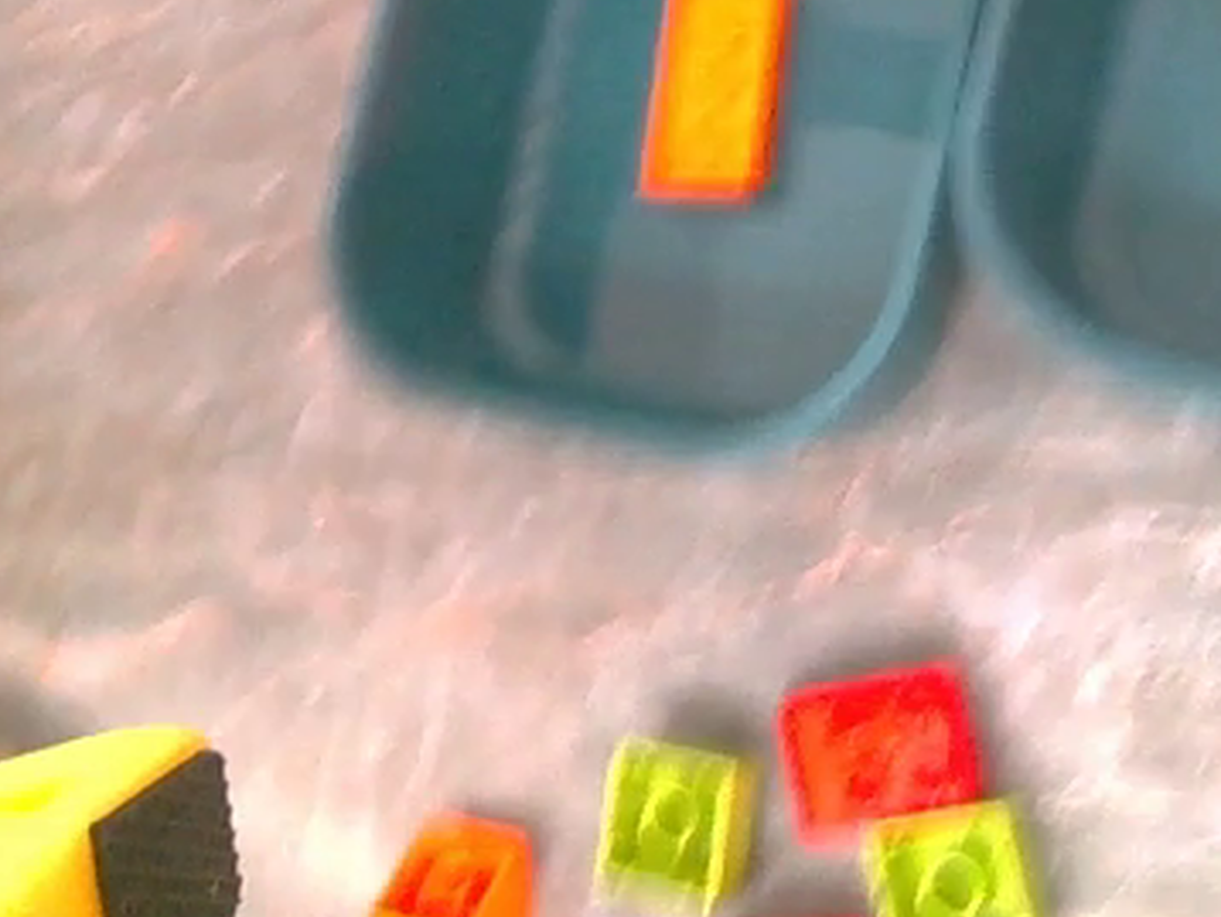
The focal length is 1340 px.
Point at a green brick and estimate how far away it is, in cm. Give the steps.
Pixel: (946, 870)
Opposite edges: (874, 909), (1032, 881)
Apparent size = √((1032 - 874)² + (909 - 881)²) = 160 px
Actual size ≈ 3.5 cm
Distance = focal length × actual size / apparent size = 1340 × 3.5 / 160 = 29.3 cm
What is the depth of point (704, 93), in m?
0.367
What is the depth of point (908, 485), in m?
0.335
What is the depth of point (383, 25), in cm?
35.2
